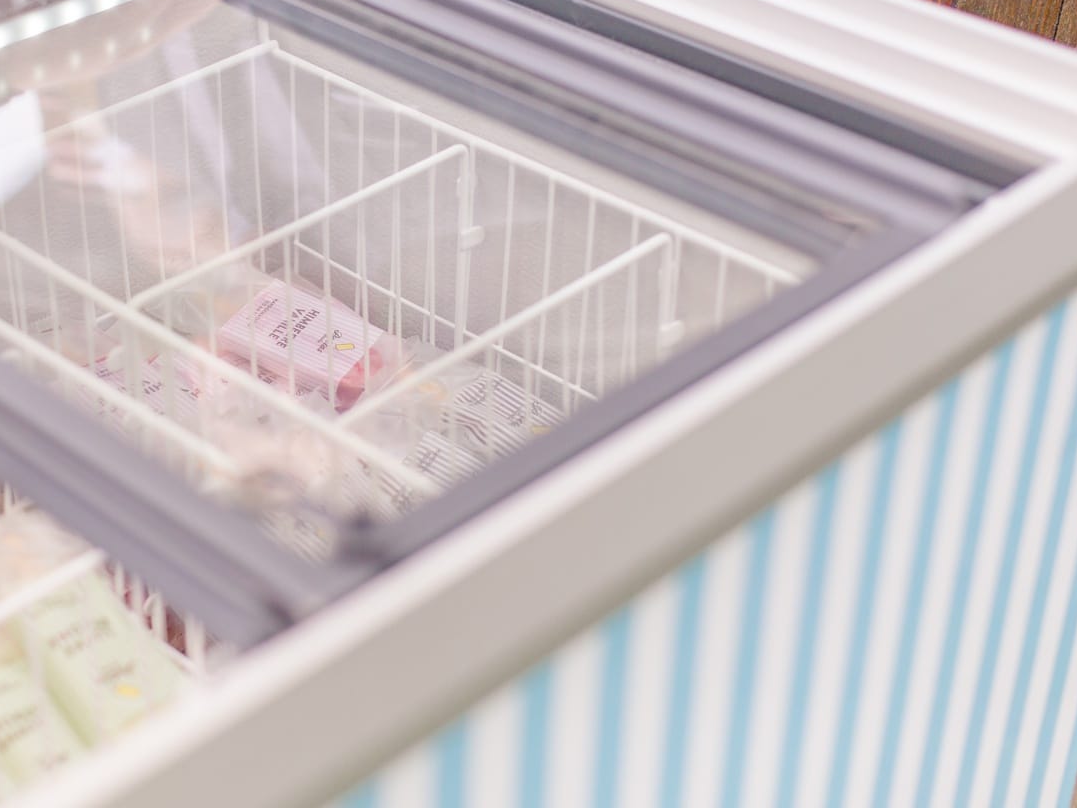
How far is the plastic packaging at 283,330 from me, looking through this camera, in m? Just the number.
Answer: 1.238
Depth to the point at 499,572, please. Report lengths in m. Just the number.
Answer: 0.881
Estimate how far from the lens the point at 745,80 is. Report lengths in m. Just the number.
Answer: 1.090
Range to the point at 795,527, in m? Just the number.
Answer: 1.009
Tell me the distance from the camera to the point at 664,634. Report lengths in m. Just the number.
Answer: 0.977
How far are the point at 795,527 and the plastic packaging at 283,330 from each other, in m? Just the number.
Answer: 0.321
